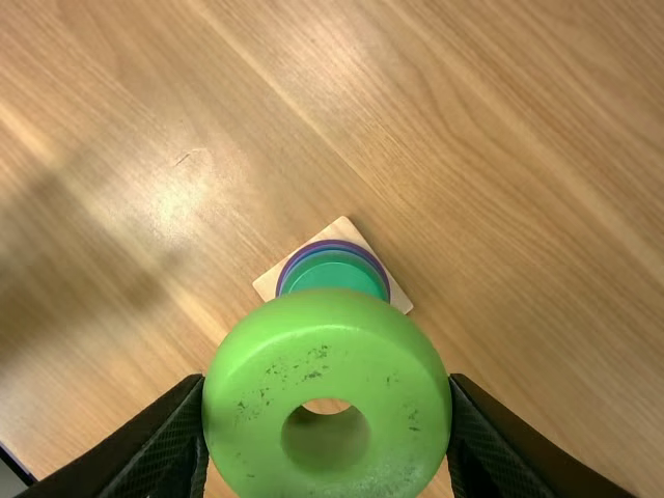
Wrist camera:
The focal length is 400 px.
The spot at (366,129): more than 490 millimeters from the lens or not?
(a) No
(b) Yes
a

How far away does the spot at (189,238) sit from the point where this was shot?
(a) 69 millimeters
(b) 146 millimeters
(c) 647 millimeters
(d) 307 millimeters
d

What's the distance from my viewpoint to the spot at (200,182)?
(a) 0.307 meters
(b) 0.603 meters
a

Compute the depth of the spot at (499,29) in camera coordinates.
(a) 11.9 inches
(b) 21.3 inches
a

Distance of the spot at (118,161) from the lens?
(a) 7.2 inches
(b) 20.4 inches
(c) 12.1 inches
c

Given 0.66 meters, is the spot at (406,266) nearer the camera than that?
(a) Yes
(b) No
a

